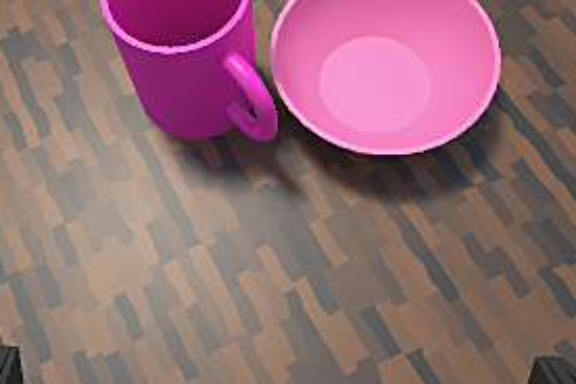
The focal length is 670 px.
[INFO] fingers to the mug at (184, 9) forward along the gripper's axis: 30 centimetres.
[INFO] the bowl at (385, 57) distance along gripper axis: 29 centimetres.
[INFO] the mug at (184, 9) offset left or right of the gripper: Left by 3 centimetres.
